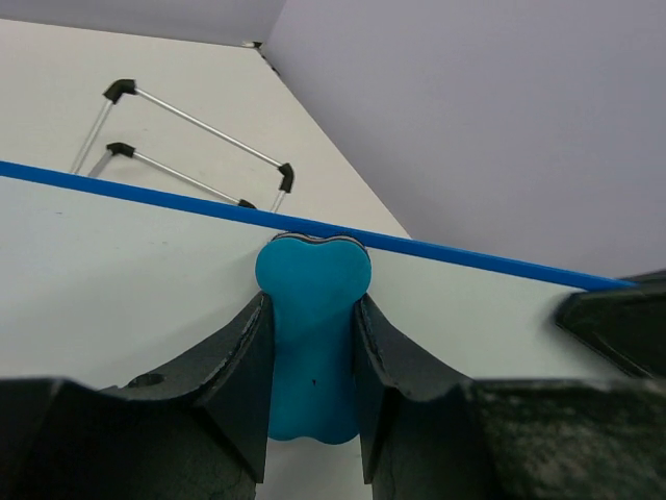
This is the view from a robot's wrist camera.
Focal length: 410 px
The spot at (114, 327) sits 16.1 centimetres from the camera.
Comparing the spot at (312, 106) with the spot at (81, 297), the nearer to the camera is the spot at (81, 297).
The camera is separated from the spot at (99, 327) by 16.1 centimetres.
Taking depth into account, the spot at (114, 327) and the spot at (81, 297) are 1.8 centimetres apart.
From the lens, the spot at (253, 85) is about 60.3 centimetres away.
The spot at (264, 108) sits 58.3 centimetres from the camera.
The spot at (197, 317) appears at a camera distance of 15.8 centimetres.
